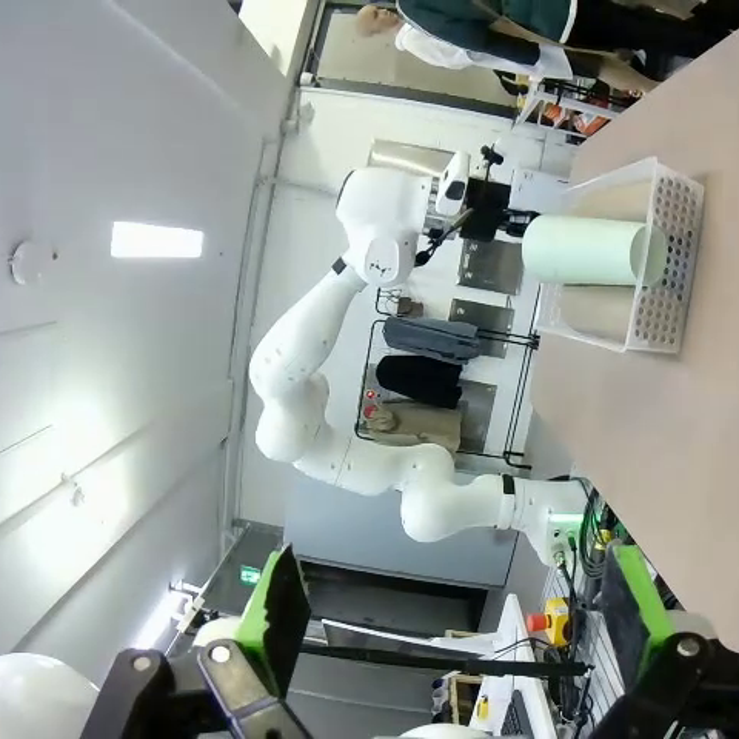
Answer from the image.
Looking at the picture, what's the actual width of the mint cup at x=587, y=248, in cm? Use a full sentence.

The real width of the mint cup at x=587, y=248 is roughly 7.3 cm.

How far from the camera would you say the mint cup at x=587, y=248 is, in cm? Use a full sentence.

Measured from the camera, the mint cup at x=587, y=248 is 56.8 cm away.

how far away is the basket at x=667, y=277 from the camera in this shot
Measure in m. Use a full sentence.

Relative to the camera, the basket at x=667, y=277 sits at a depth of 0.551 m.

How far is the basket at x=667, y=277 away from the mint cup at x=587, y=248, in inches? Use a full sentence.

Between the basket at x=667, y=277 and the mint cup at x=587, y=248, the distance is 3.6 in.

